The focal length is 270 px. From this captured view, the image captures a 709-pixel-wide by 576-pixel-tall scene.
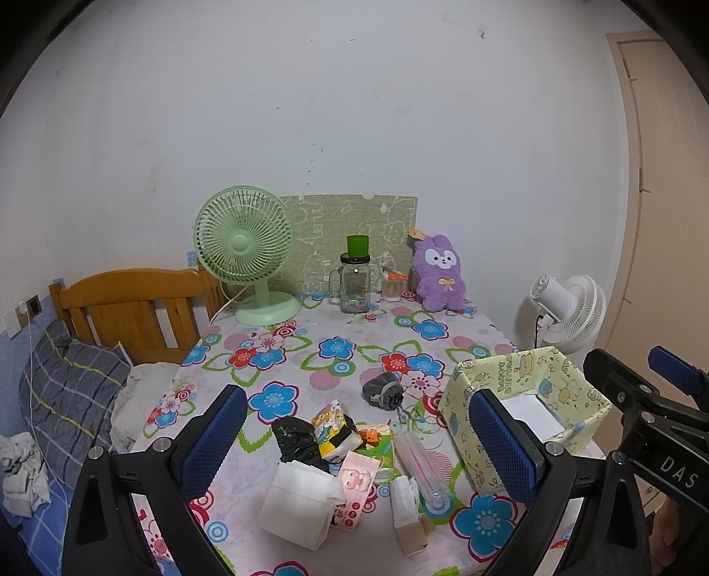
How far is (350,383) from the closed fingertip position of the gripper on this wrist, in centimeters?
32.8

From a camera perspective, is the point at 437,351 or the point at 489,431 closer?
the point at 489,431

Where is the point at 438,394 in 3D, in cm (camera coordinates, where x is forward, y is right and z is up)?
(41.7, 13.2, -13.7)

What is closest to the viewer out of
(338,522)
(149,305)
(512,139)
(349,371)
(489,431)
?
(489,431)

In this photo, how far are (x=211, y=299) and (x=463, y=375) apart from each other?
709 millimetres

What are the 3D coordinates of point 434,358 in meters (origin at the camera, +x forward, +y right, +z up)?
(0.507, 0.148, -0.094)

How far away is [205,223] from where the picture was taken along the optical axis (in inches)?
18.57

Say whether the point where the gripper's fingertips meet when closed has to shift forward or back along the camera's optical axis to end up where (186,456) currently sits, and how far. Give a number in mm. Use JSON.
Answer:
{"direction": "back", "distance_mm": 69}

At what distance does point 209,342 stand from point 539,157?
111.0cm

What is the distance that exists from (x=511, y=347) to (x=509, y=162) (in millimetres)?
578

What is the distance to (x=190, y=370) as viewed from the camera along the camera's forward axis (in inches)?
17.76

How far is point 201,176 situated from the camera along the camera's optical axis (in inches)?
23.97

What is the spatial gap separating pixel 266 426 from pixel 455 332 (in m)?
0.44

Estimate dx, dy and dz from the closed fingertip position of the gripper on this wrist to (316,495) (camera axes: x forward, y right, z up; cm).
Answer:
(9.4, -4.1, -15.0)

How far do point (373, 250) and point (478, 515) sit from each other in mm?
683

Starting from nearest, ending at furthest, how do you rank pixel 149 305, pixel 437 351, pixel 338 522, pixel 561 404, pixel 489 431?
1. pixel 489 431
2. pixel 338 522
3. pixel 561 404
4. pixel 437 351
5. pixel 149 305

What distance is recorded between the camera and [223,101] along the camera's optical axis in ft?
1.71

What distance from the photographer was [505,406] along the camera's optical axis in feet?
1.19

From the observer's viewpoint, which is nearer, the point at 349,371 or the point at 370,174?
the point at 349,371

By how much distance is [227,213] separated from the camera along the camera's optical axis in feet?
1.53

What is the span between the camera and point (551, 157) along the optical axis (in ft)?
2.15

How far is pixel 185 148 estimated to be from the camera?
564 mm

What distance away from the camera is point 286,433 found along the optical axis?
0.29 m

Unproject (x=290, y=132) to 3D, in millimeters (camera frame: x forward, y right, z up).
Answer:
(596, -176, 469)

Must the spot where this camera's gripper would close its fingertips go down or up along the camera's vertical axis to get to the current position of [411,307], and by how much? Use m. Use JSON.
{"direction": "up", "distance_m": 0.040}

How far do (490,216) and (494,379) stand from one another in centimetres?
59.8
